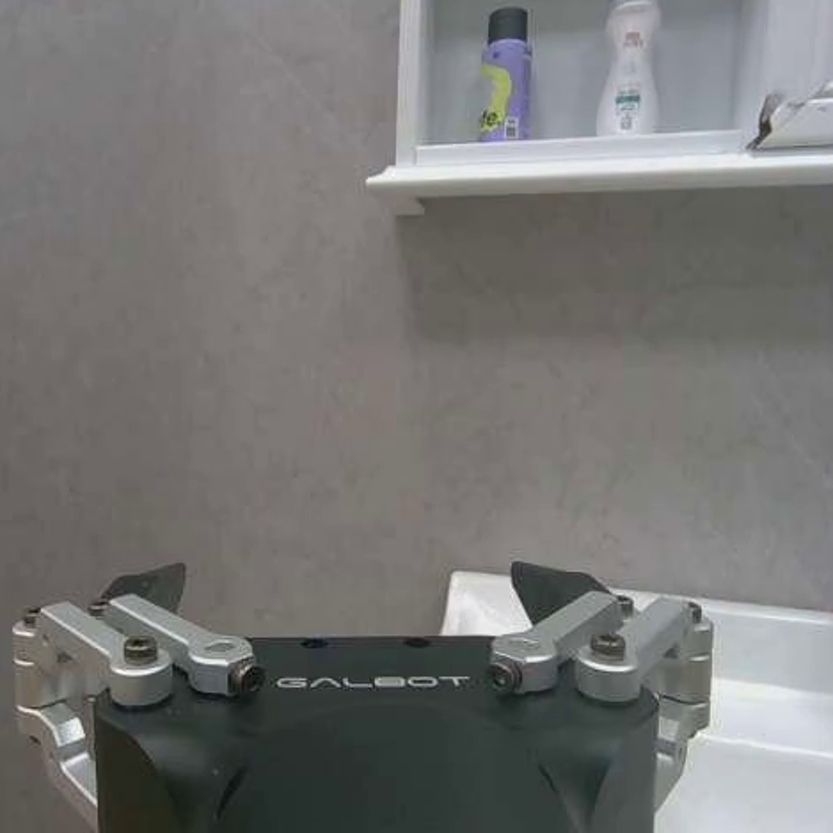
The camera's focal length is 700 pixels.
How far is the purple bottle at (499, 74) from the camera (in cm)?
59.6
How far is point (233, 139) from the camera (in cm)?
76.1
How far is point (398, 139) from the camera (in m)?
0.607
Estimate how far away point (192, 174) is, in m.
0.779
